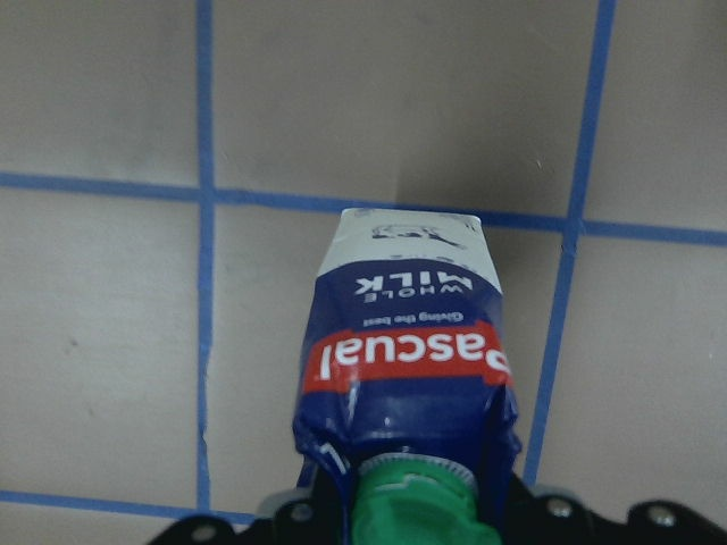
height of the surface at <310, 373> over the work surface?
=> approximately 20.2cm
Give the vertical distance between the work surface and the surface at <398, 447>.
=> approximately 21.7cm
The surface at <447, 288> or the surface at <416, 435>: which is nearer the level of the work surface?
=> the surface at <447, 288>
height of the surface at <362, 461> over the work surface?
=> approximately 21.7cm
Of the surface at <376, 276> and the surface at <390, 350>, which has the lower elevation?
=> the surface at <376, 276>
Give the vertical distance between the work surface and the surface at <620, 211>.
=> approximately 0.0cm
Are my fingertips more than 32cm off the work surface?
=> no
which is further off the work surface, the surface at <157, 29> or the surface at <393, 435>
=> the surface at <393, 435>
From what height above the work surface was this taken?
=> approximately 34.1cm
